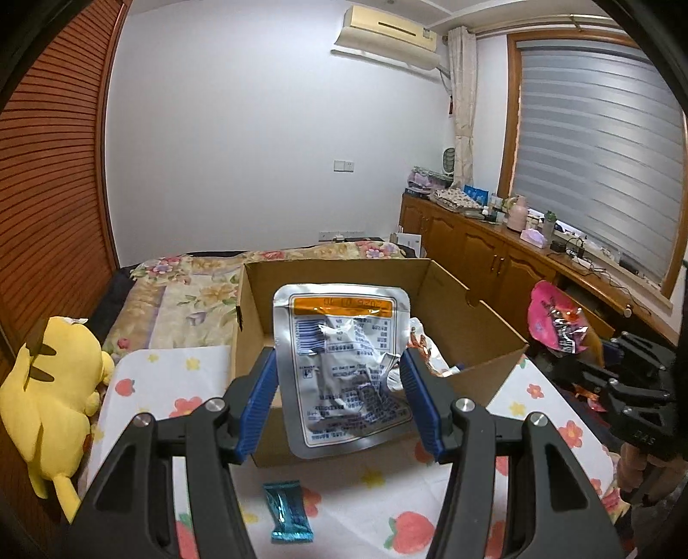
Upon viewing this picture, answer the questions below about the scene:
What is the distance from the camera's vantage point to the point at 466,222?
1601mm

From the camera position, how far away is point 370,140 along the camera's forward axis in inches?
76.12

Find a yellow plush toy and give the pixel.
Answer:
(51,387)

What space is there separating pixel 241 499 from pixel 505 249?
1.614 m

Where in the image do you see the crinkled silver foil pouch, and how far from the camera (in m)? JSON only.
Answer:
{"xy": [344, 366], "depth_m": 0.108}

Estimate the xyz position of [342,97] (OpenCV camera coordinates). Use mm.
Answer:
(1, -1457, 1674)

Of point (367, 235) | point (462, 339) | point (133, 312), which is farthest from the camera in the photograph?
point (367, 235)

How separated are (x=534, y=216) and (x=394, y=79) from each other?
61.50 inches

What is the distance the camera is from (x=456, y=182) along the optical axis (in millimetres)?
1893

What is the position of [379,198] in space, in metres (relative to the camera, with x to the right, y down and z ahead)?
(0.335, -0.764, 2.235)

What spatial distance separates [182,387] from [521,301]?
1.559m

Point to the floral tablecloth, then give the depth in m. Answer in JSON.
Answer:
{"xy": [172, 387], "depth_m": 0.282}

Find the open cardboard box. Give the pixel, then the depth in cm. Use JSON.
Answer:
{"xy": [468, 344], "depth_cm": 33.7}

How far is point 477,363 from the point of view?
0.317 meters

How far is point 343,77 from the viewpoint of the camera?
1587 millimetres

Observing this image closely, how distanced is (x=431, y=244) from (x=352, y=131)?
1.103 m

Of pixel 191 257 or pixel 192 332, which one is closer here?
pixel 192 332

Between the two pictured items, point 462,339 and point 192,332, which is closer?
point 462,339

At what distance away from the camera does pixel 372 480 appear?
0.219 m

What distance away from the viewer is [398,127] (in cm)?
193.9

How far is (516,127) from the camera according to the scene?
1396mm
